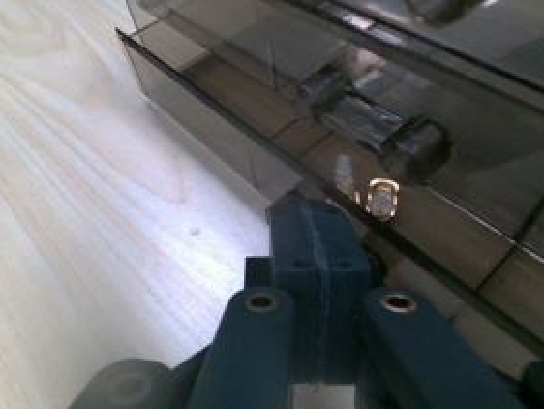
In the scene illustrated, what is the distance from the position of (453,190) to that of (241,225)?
7.0cm

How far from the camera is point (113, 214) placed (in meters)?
0.15

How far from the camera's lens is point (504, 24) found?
0.06 m

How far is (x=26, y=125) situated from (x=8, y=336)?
3.86 inches

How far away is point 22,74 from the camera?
0.672 feet

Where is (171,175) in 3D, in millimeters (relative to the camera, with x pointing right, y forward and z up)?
(-37, 155, 11)

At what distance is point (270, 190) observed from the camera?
0.436ft

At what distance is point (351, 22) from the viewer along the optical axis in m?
0.08

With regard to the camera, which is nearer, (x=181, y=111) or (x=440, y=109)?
(x=440, y=109)

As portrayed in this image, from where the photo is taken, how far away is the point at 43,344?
0.12 metres

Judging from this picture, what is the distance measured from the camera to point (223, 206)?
5.68 inches

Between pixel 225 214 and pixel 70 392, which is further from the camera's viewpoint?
pixel 225 214

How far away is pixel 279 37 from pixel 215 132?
0.05 meters

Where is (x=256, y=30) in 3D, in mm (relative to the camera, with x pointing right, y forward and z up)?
(-4, 109, 45)

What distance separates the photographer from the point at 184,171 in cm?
15.6

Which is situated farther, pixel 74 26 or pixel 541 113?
pixel 74 26

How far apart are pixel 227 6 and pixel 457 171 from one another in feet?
0.24

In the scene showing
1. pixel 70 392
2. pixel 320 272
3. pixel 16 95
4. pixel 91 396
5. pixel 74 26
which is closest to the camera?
pixel 91 396

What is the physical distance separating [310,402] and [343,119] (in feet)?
0.23

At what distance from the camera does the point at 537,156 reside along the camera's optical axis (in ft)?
0.23

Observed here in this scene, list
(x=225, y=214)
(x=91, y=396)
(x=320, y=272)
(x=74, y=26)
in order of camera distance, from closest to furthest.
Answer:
1. (x=91, y=396)
2. (x=320, y=272)
3. (x=225, y=214)
4. (x=74, y=26)

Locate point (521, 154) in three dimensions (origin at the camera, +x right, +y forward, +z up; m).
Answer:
(0.042, 0.072, 0.009)
